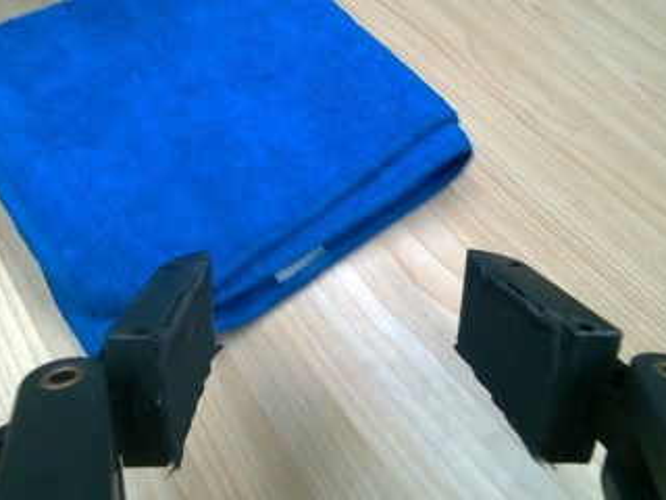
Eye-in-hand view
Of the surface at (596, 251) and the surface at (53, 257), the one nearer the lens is the surface at (53, 257).
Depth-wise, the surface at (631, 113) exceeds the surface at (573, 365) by 17 centimetres.
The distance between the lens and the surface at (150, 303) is 7 centimetres.
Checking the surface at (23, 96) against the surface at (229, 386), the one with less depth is the surface at (229, 386).
